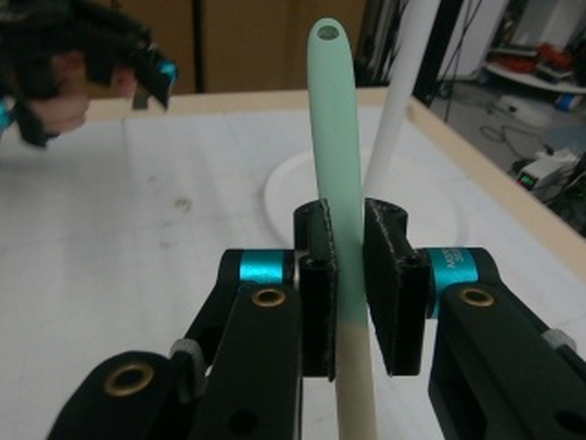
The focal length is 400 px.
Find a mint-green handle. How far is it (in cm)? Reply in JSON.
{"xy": [330, 77], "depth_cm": 11.3}
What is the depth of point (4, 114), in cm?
22.1
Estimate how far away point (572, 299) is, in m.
0.35
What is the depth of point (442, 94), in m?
2.44
